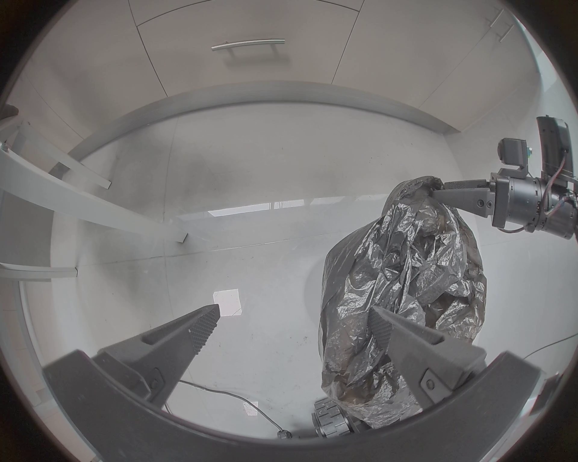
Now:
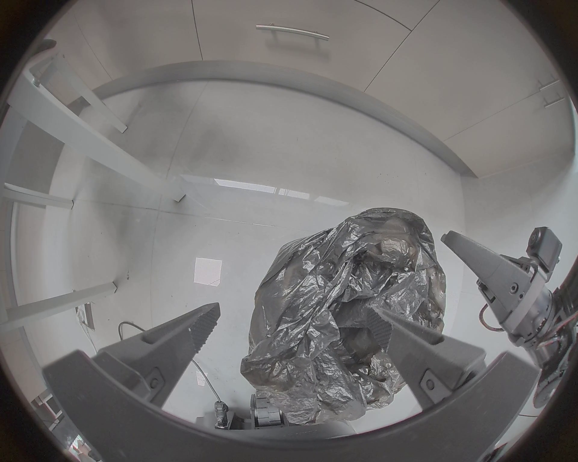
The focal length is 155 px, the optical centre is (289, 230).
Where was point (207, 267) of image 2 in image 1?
[226, 299]
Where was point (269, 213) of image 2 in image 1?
[276, 228]
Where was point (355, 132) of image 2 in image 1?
[333, 126]
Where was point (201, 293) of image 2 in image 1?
[231, 328]
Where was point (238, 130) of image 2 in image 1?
[222, 156]
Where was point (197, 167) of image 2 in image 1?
[191, 203]
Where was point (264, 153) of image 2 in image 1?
[254, 171]
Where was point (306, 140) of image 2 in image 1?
[290, 147]
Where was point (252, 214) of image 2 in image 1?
[260, 234]
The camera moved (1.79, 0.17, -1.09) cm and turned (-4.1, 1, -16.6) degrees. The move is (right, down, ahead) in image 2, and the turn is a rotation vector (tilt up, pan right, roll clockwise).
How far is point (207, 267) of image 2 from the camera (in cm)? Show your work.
Match in image 1: (226, 299)
Lens distortion: too large to triangulate
Estimated depth ~ 32.8 cm
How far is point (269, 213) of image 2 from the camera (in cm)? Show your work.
Match in image 1: (276, 228)
Lens distortion: small
Corrected for the turn = (276, 228) rotated by (4.1, -1, 16.6) degrees = (276, 213)
Parallax in x = 276 - 269 = 7 px, too small to triangulate
Estimated depth ~ 36.3 cm
